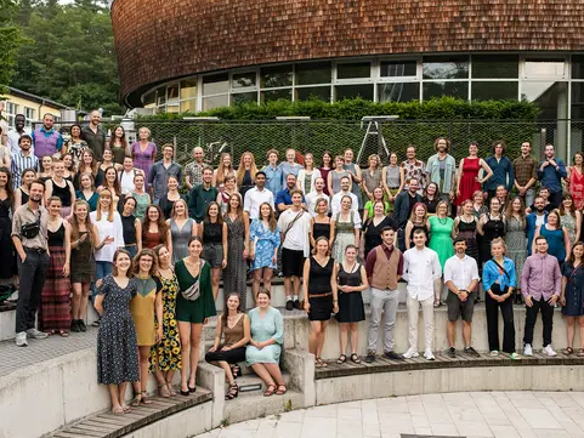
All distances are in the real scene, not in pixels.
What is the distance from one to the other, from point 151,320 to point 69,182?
2941 millimetres

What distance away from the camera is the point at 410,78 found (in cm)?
2078

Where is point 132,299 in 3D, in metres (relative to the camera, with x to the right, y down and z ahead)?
(-1.74, 0.88, 8.43)

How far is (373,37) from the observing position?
20.0m

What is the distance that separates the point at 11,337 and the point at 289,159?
5.54m

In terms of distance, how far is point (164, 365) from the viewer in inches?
356

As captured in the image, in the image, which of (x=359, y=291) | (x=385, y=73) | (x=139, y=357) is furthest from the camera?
(x=385, y=73)

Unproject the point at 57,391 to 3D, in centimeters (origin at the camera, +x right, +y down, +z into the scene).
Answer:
(-225, 166, 741)

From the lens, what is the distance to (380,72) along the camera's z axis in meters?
21.0

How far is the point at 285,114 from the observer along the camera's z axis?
19273 mm

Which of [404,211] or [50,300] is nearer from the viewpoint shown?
[50,300]

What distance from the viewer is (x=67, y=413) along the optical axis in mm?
7569

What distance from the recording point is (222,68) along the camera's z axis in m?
22.3

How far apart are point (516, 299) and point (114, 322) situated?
735cm

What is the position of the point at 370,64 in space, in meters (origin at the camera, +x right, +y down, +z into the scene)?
(2.14, -4.19, 21.07)

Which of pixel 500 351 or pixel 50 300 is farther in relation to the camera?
pixel 500 351

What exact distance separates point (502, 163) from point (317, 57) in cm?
839

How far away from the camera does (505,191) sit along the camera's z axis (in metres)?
12.5

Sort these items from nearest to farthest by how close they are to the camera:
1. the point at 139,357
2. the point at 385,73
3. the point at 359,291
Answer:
the point at 139,357
the point at 359,291
the point at 385,73

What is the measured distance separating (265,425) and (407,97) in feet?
43.0

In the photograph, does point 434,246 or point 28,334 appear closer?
point 28,334

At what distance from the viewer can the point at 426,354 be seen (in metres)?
11.5

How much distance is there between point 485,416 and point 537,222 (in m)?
3.42
